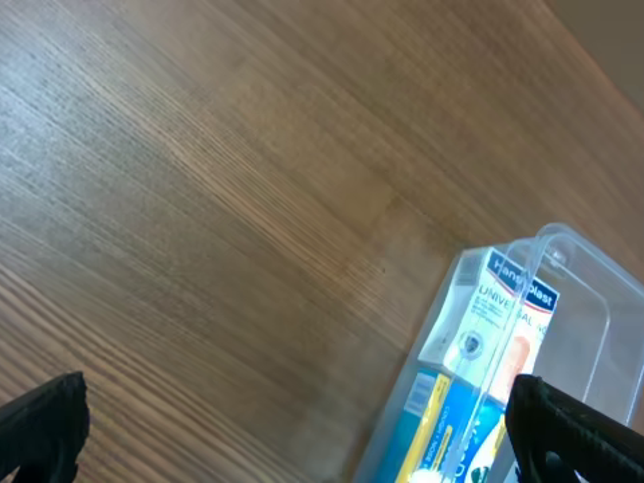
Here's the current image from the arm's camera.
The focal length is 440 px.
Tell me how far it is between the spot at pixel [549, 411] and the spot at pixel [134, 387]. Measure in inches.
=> 10.7in
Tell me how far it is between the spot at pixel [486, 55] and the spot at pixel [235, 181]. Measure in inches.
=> 11.3in
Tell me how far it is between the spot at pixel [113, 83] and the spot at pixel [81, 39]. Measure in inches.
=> 1.4in
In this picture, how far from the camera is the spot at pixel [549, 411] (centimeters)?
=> 8.2cm
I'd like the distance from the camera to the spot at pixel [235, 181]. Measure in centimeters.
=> 32.3cm
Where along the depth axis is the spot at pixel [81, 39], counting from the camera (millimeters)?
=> 289mm
